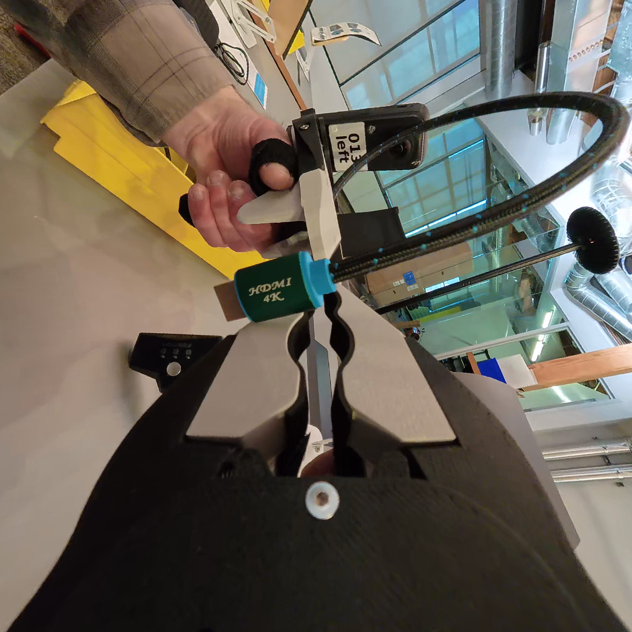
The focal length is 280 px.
At what distance from the camera does pixel [610, 434] appear? Give it in meters. Digits only.
3.23
I wonder if pixel [517, 81] is further away from the camera than pixel [521, 275]. Answer yes or no.
No.
What is the distance between the camera and pixel [485, 62]? Give it in meters. Digits only.
3.99
Depth order question: does pixel [237, 239] come after pixel [348, 98] going away from the camera? Answer yes or no.
No.
i need the depth for pixel [556, 24]
Give it in meters. Digits only.
2.42
